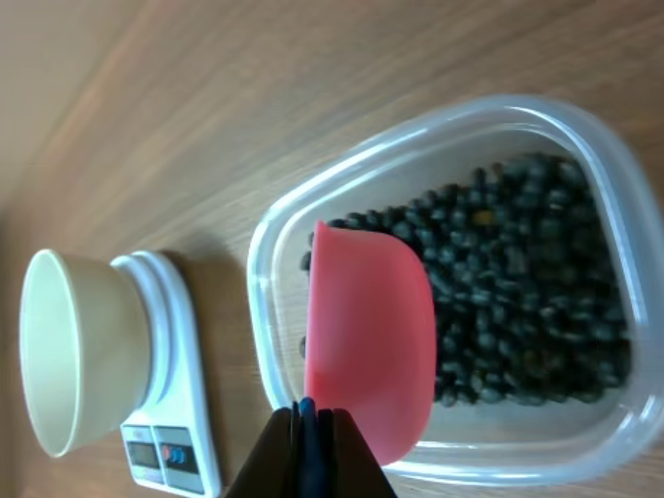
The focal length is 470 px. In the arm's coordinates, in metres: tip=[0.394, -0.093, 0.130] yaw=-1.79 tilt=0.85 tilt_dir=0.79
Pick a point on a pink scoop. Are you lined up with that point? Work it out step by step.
Pink scoop: pixel (371, 335)
Going straight down, the gripper lands at: (408, 394)
Offset right in the image ≈ -0.008 m
Offset up in the image ≈ 0.015 m
Image right, in the arm's axes = (cos(yaw), sin(yaw)) = (cos(-1.79), sin(-1.79)) = (-0.217, -0.976)
Image up, in the arm's axes = (-sin(yaw), cos(yaw)) = (0.976, -0.217)
Move = offset right · image right + offset up · image up = -0.008 · (-0.217, -0.976) + 0.015 · (0.976, -0.217) = (0.016, 0.005) m
New position = tip + move = (0.394, -0.093) + (0.016, 0.005) = (0.410, -0.088) m
Length of the move = √(0.016² + 0.005²) = 0.017 m
Lined up (within 0.02 m)? 0.017 < 0.02, so yes
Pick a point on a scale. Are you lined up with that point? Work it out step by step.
Scale: pixel (165, 429)
Going straight down, the gripper lands at: (408, 394)
Offset right in the image ≈ -0.308 m
Offset up in the image ≈ -0.118 m
Image right, in the arm's axes = (cos(yaw), sin(yaw)) = (cos(-1.79), sin(-1.79)) = (-0.217, -0.976)
Image up, in the arm's axes = (-sin(yaw), cos(yaw)) = (0.976, -0.217)
Move = offset right · image right + offset up · image up = -0.308 · (-0.217, -0.976) + (-0.118) · (0.976, -0.217) = (-0.048, 0.326) m
New position = tip + move = (0.394, -0.093) + (-0.048, 0.326) = (0.346, 0.233) m
Length of the move = √((-0.048)² + 0.326²) = 0.330 m
Lined up (within 0.02 m)? 0.330 ≥ 0.02, so no
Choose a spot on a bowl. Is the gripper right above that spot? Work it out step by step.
Bowl: pixel (499, 443)
Going straight down, the gripper lands at: (408, 394)
Offset right in the image ≈ -0.020 m, ignoring height (the point only appears right of the landing spot because of the viewpoint)
Offset up in the image ≈ -0.051 m
Image right, in the arm's axes = (cos(yaw), sin(yaw)) = (cos(-1.79), sin(-1.79)) = (-0.217, -0.976)
Image up, in the arm's axes = (-sin(yaw), cos(yaw)) = (0.976, -0.217)
Move = offset right · image right + offset up · image up = -0.020 · (-0.217, -0.976) + (-0.051) · (0.976, -0.217) = (-0.045, 0.031) m
New position = tip + move = (0.394, -0.093) + (-0.045, 0.031) = (0.349, -0.062) m
Length of the move = √((-0.045)² + 0.031²) = 0.055 m
Lined up (within 0.02 m)? 0.055 ≥ 0.02, so no
